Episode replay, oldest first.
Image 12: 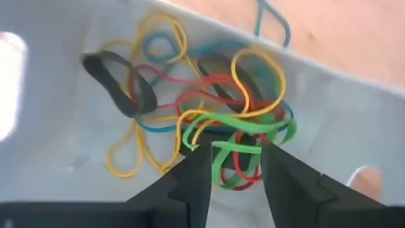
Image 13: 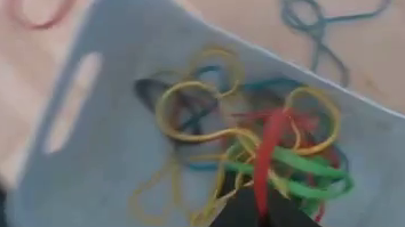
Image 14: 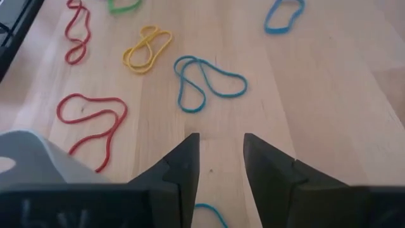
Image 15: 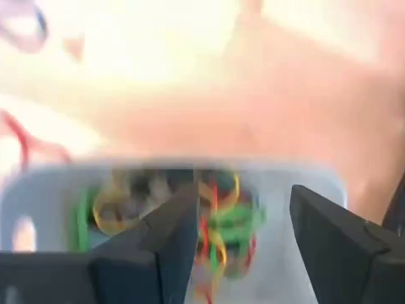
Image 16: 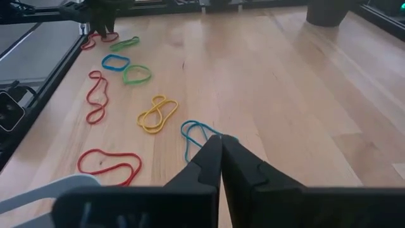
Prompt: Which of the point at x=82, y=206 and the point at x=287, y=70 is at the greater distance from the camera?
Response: point at x=287, y=70

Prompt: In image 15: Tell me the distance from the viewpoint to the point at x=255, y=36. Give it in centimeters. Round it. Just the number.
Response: 22

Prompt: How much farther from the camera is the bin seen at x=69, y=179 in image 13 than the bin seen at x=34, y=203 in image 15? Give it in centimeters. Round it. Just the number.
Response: 5

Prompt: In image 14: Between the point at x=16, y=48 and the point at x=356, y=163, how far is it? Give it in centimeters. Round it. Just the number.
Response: 42

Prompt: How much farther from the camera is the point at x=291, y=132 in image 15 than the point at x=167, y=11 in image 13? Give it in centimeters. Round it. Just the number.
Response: 4

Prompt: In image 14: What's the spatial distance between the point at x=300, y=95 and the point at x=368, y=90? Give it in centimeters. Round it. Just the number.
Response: 6

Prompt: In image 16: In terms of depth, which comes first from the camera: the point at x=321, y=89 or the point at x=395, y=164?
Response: point at x=395, y=164

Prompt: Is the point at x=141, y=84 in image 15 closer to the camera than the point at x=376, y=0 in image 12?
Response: no

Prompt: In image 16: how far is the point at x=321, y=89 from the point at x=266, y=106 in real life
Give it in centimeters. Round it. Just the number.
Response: 11

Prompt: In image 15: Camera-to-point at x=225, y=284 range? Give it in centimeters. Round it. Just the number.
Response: 24

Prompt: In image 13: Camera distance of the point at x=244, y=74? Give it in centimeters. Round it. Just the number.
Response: 24

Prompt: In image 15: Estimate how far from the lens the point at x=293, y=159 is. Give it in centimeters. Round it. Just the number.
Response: 24

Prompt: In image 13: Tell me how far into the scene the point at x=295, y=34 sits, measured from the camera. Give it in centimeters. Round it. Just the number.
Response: 23

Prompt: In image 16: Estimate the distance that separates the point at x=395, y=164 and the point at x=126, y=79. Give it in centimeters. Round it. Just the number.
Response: 41

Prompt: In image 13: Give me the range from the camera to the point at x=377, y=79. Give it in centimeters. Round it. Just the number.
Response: 23

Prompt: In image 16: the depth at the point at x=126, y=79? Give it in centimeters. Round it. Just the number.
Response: 38

